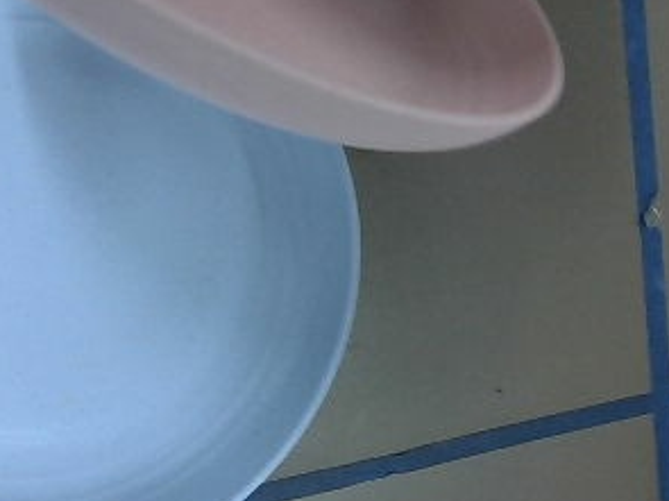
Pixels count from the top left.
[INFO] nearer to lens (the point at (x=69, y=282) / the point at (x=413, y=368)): The point at (x=69, y=282).
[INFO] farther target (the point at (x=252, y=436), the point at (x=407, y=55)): The point at (x=252, y=436).
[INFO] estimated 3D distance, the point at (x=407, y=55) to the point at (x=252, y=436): 15.2 centimetres.
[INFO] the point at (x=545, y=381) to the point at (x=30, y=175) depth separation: 8.5 centimetres.
